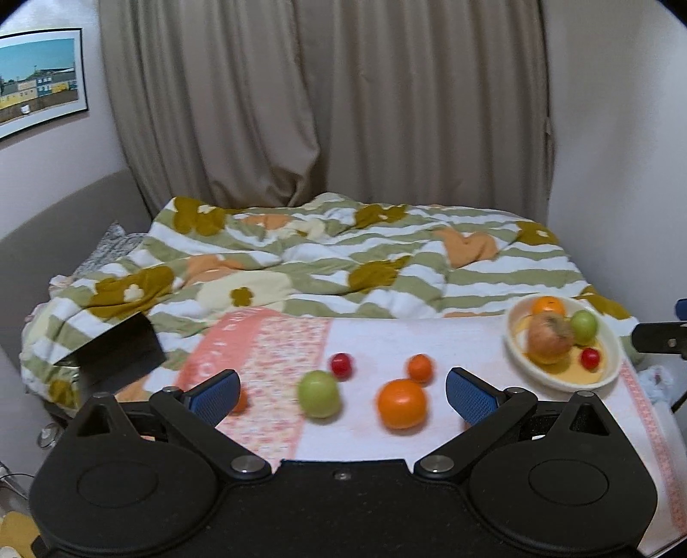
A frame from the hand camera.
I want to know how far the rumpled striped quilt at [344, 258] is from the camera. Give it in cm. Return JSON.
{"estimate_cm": 99.9}

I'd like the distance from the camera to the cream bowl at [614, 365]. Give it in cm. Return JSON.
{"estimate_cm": 32.2}

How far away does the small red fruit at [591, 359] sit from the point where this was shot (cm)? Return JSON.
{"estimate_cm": 33.9}

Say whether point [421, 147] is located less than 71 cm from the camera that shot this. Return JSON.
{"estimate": false}

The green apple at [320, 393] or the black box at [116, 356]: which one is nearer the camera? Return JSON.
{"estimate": "green apple"}

